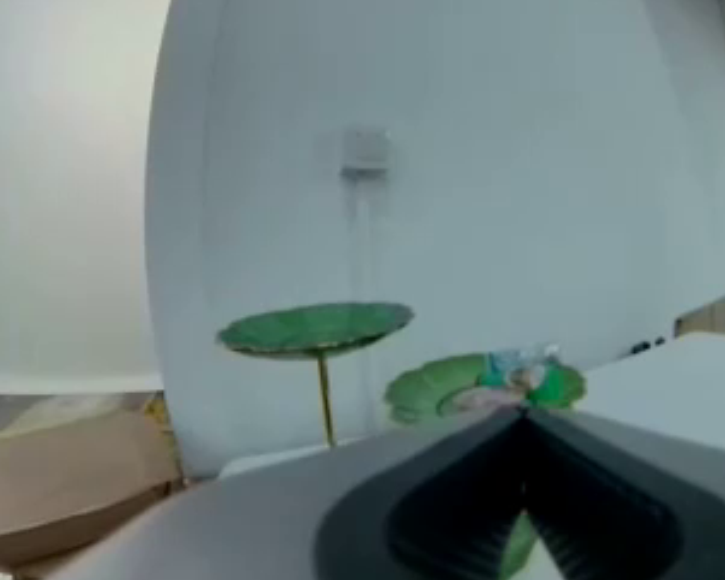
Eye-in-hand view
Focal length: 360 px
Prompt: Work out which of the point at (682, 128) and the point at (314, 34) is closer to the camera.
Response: the point at (314, 34)

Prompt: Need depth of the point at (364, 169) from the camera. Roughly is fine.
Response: 660 mm

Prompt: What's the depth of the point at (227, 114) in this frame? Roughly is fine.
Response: 610 mm

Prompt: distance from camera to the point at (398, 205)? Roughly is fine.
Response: 702 mm

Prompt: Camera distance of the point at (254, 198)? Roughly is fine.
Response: 642 mm

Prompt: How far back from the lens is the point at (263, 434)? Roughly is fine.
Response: 681 mm

